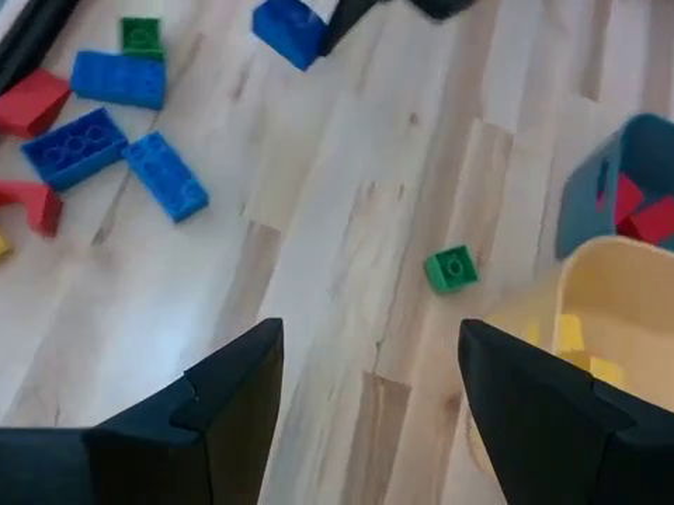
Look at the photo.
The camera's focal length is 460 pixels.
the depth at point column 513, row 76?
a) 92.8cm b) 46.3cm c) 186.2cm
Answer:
b) 46.3cm
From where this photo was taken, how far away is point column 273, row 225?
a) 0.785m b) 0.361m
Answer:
b) 0.361m
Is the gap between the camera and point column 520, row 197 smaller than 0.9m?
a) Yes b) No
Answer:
a) Yes
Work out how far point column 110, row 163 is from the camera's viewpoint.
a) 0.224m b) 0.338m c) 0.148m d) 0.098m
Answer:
b) 0.338m
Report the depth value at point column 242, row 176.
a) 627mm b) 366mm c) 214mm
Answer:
b) 366mm
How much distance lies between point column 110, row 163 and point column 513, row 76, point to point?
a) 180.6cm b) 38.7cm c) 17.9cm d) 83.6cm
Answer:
b) 38.7cm
